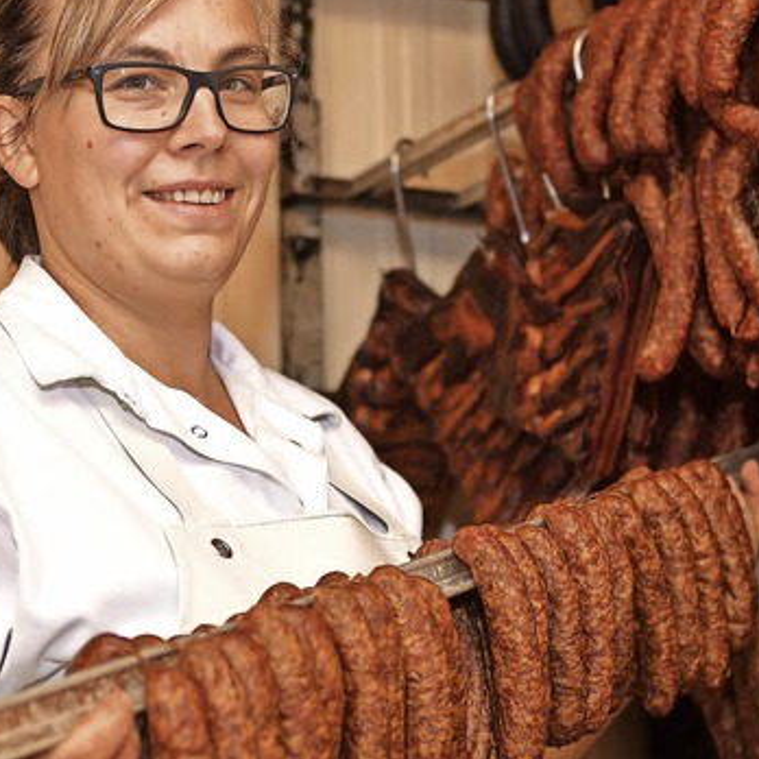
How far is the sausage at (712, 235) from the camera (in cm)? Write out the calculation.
Edges: (700, 139), (733, 338)
Real size: about 37.4 cm
Apparent size = sqrt((733 - 700)^2 + (338 - 139)^2) = 202 px
Focal length: about 1870 px
Distance from the camera = focal length * real size / apparent size = 1870 * 37.4 / 202 = 346.2 cm
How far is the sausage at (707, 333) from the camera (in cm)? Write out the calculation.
Edges: (697, 293), (731, 374)
Real size: about 16.7 cm
Apparent size = sqrt((731 - 697)^2 + (374 - 293)^2) = 88 px
Distance from the camera = focal length * real size / apparent size = 1870 * 16.7 / 88 = 354.9 cm
